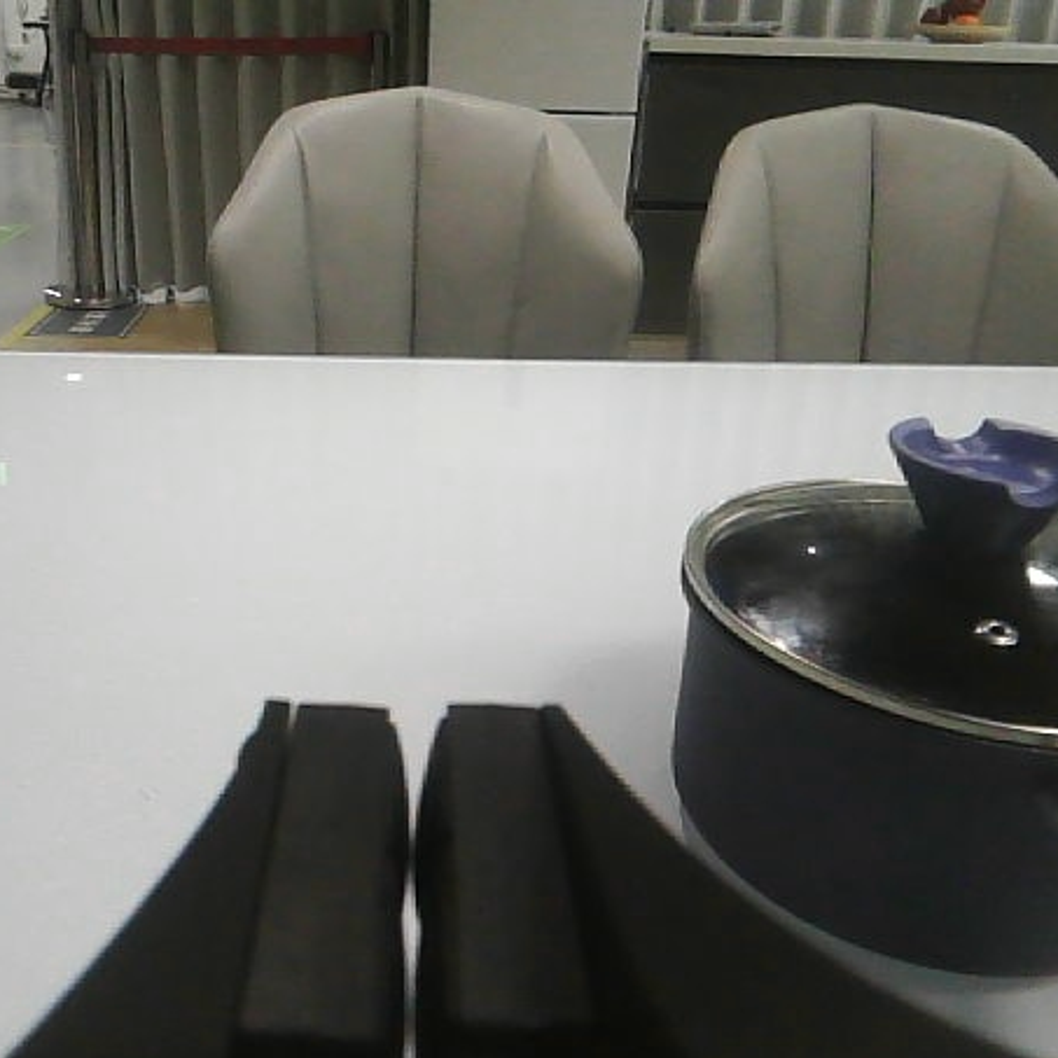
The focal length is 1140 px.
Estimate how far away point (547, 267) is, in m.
1.266
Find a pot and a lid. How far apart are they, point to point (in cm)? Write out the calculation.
Pot: at (923, 746), depth ≈ 30.6 cm
Lid: at (1017, 636), depth ≈ 32.2 cm
Gap in the image plane ≈ 4.3 cm
Depth gap = 32.2 − 30.6 = 1.6 cm
Straight-line distance = √(gap in the image plane² + depth gap²) = √(4.3² + 1.6²) = 4.6 cm
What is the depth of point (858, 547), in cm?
38.4
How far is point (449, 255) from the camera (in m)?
1.309
